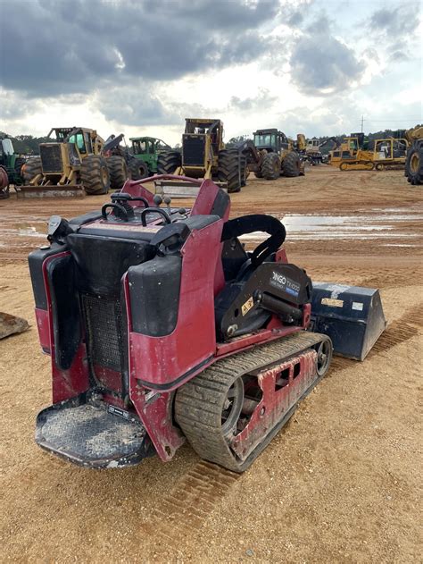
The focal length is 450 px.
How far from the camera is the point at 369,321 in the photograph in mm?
4711

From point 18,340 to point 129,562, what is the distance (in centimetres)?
357

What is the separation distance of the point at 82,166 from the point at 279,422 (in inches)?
635

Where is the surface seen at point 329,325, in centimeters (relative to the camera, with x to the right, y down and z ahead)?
(129, 48, 490)

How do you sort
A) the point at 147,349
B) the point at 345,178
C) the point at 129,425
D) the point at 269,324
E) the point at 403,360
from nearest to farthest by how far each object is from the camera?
the point at 147,349, the point at 129,425, the point at 269,324, the point at 403,360, the point at 345,178

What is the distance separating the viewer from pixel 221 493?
293 centimetres

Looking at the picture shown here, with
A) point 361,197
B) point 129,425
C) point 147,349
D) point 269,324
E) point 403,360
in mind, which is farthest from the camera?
point 361,197

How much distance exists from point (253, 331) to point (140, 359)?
126 centimetres

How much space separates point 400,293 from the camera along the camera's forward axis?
665 cm

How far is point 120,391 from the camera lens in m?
3.13

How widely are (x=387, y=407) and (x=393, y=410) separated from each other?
0.20 ft

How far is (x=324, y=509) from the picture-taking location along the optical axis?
2805 mm

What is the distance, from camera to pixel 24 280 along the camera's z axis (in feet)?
25.5

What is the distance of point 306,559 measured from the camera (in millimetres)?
2463

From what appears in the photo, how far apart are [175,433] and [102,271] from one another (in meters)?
1.14

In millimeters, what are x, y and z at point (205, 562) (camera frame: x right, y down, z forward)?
(-31, 1521, 2447)

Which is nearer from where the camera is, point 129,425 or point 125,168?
point 129,425

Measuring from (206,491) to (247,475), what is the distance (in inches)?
12.4

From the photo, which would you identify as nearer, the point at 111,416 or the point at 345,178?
the point at 111,416

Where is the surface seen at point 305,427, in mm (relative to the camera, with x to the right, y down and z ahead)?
(757, 1169, 3623)

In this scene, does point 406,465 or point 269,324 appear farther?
point 269,324

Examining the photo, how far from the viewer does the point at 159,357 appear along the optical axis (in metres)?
2.42

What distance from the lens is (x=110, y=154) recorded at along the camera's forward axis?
22062mm
